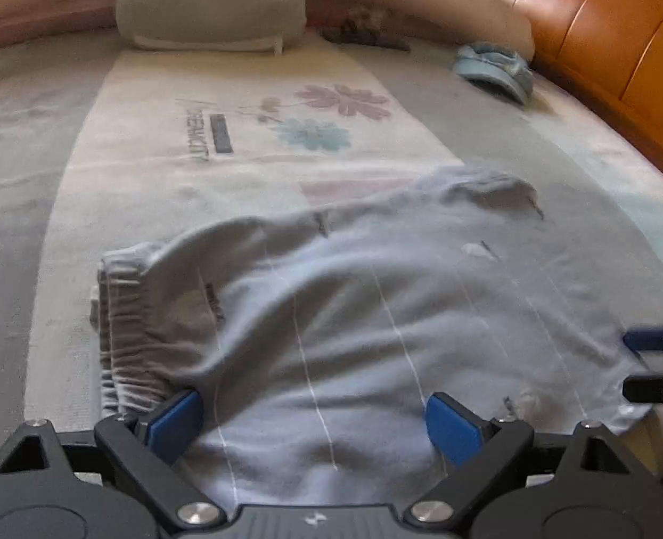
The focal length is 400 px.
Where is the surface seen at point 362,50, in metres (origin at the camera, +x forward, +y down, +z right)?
(0.613, -0.380, 0.056)

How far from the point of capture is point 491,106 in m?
0.546

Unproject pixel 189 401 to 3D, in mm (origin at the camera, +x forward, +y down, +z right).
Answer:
(123, 44, -48)

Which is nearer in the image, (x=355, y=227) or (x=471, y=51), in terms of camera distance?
(x=355, y=227)

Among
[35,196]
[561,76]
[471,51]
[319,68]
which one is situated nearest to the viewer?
[35,196]

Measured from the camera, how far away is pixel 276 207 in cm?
25.5

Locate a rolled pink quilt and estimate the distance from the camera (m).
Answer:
(442, 2), 0.762 m

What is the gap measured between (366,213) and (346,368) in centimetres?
11.4

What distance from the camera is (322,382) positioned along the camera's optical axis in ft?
0.510

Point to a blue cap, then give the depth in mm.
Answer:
(496, 69), 623 mm

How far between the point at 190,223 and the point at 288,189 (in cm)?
7.7

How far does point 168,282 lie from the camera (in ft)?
0.524

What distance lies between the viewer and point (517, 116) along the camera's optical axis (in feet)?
1.806

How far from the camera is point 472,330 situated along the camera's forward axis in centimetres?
18.9

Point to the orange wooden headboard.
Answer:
[639,61]

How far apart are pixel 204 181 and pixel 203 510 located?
0.777ft

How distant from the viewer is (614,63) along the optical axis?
30.08 inches

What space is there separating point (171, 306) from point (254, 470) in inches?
2.98

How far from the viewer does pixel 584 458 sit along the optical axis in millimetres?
76

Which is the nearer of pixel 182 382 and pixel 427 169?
pixel 182 382
